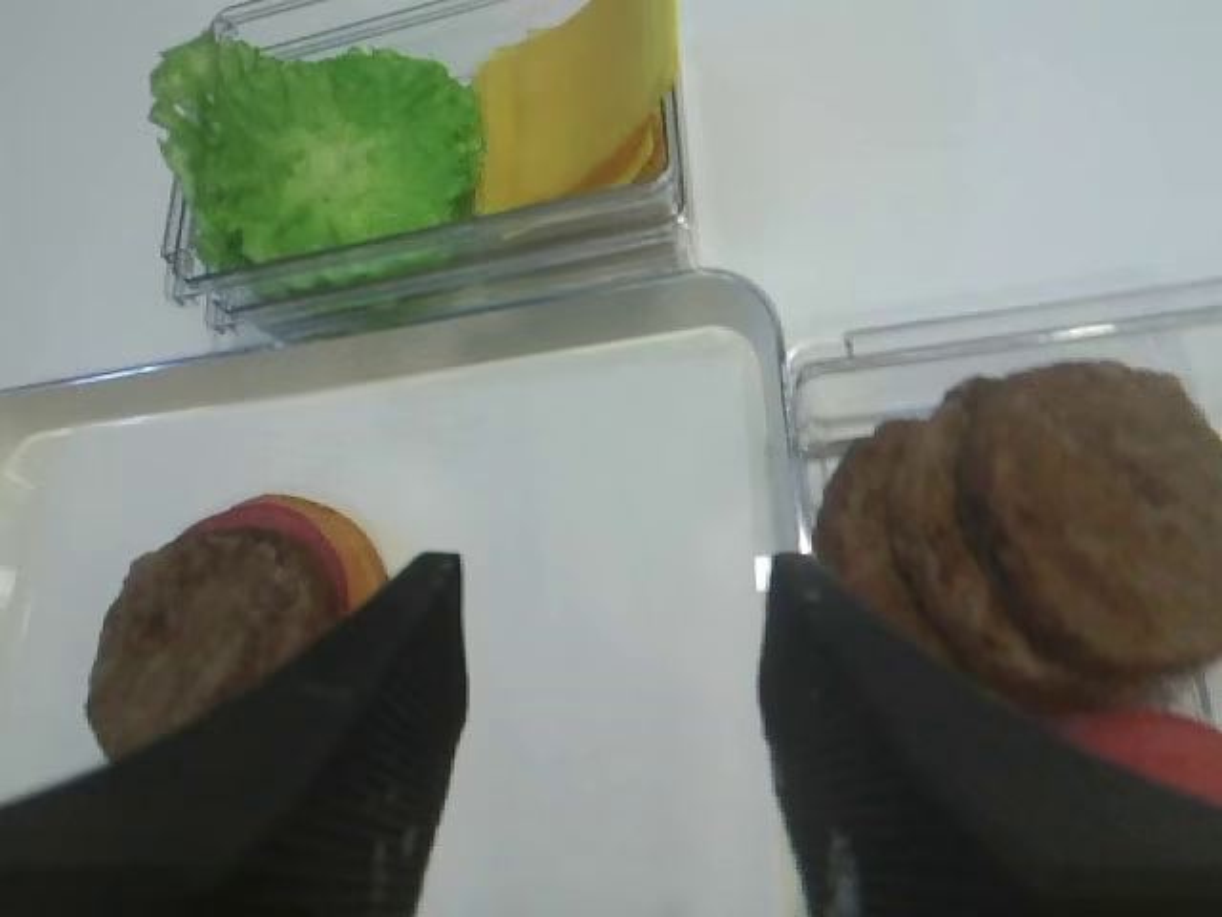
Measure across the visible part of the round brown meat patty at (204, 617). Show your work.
Physical size: about 8.4 cm
Endpoints: (90, 681), (312, 558)
Apparent size = sqrt((312 - 90)^2 + (681 - 558)^2) = 254 px
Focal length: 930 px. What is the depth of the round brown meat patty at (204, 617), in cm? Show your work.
Depth = focal length * physical size / apparent size = 930 * 8.4 / 254 = 30.8 cm
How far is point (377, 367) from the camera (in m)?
0.38
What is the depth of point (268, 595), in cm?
31.9
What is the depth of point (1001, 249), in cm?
33.8
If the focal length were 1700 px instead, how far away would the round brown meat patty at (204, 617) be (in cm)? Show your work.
Depth = focal length * physical size / apparent size = 1700 * 8.4 / 254 = 56.2 cm
